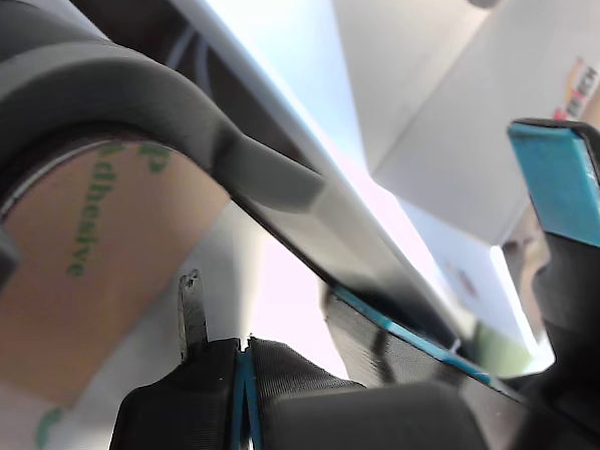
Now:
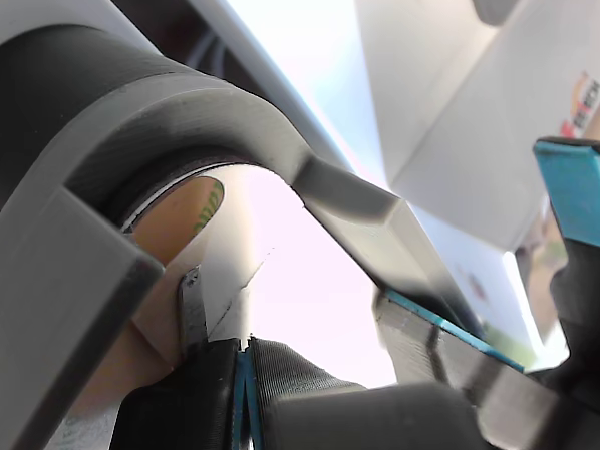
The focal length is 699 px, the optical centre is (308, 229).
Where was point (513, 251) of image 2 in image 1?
[500, 246]
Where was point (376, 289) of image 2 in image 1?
[324, 285]
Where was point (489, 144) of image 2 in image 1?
[477, 132]
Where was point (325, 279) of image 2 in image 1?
[257, 274]
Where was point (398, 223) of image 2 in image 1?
[330, 212]
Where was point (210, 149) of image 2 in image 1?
[105, 125]
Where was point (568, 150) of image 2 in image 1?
[544, 133]
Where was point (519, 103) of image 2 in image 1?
[510, 89]
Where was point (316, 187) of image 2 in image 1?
[239, 171]
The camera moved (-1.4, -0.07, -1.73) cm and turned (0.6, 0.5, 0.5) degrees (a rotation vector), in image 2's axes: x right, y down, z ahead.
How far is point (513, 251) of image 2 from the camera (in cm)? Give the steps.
In image 1: (500, 246)
Lens distortion: too large to triangulate
Depth by eye ≈ 30.9 cm
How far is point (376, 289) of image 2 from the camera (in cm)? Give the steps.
In image 1: (324, 285)
Lens distortion: small
Corrected for the turn = (324, 285) rotated by (-0.6, -0.5, -0.5) degrees = (318, 292)
Parallax in x = 318 − 376 = -58 px
Pixels from centre = 318 − 308 = 10 px
Depth = (focal length × move right − pixels from centre × move ahead) ÷ parallax = (699 × (-1.4) − 10 × (-1.73)) ÷ (-58) = (-978.6 − (-17.3)) ÷ (-58) = -961.3 ÷ (-58) = 16.6 cm
